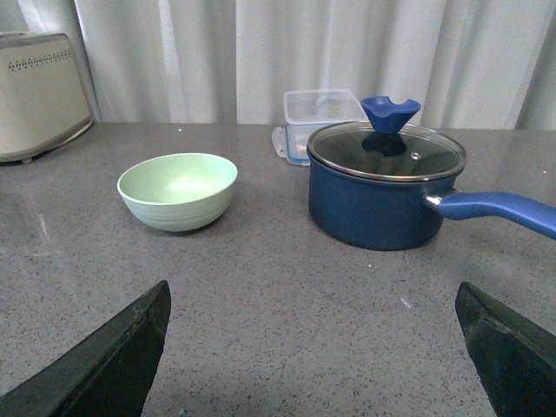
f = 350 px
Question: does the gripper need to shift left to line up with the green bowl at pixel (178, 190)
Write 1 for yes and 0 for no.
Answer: 1

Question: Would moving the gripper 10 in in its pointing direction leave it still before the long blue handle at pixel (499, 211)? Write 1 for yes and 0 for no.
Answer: 0

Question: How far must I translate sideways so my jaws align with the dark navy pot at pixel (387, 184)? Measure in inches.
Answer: For the dark navy pot at pixel (387, 184): 3.5 in right.

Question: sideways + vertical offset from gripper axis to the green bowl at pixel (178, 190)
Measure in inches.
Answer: To line the gripper up with the green bowl at pixel (178, 190) in its own frame, it should move 5.5 in left and 5.2 in down.

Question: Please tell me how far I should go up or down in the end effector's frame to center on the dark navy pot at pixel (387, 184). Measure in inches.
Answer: In the gripper's frame, the vertical correction needed to align with the dark navy pot at pixel (387, 184) is 2.6 in down.

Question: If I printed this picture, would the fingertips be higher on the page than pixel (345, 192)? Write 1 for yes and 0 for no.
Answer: 0.

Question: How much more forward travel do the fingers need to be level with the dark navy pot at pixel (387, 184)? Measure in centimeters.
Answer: Around 21.0 cm forward.

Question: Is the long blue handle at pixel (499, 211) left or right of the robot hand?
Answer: Confirmed: right.

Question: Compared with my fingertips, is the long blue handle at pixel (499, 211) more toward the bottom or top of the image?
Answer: The long blue handle at pixel (499, 211) is closer to the top edge than the fingertips.

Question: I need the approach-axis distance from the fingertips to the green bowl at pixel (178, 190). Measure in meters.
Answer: I'd say 0.329 m.

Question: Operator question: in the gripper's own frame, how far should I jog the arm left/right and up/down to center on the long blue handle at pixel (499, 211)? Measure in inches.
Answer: The sideways and vertical offset from the gripper's axis to the long blue handle at pixel (499, 211) is 6.5 in right and 2.5 in down.

